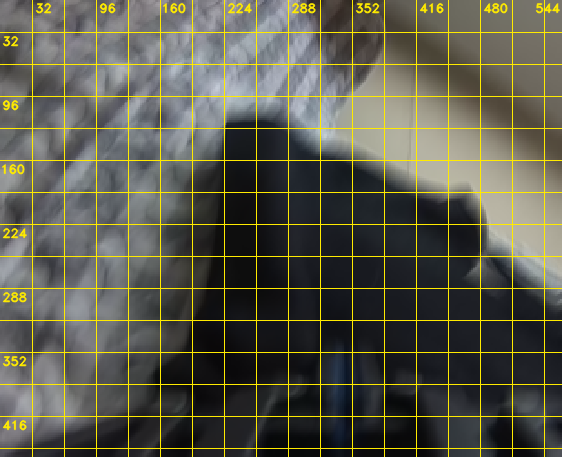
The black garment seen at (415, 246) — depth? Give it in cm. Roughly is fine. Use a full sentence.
The estimated depth of the black garment seen at (415, 246) from the camera is 24 centimetres.
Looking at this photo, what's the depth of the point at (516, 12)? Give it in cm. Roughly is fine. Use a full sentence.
The point at (516, 12) appears at a camera distance of 193 centimetres.
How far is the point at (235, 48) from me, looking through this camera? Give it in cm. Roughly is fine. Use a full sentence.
The point at (235, 48) lies at roughly 39 centimetres from the camera.
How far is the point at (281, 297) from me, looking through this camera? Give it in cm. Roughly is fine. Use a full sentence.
The camera sees the point at (281, 297) at a depth of 15 centimetres.
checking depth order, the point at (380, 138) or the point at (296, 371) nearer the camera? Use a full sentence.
Comparing the point at (380, 138) with the point at (296, 371), the nearer to the camera is the point at (296, 371).
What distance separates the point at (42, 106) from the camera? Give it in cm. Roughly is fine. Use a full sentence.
From the lens, the point at (42, 106) is about 23 centimetres away.
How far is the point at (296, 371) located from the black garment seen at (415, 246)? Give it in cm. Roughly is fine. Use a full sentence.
Measured in 3D, the distance from the point at (296, 371) to the black garment seen at (415, 246) is 12 centimetres.
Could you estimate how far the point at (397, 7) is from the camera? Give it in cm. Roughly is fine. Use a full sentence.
Relative to the camera, the point at (397, 7) sits at a depth of 205 centimetres.
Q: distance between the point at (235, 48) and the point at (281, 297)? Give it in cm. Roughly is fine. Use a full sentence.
The actual distance between the point at (235, 48) and the point at (281, 297) is close to 28 centimetres.
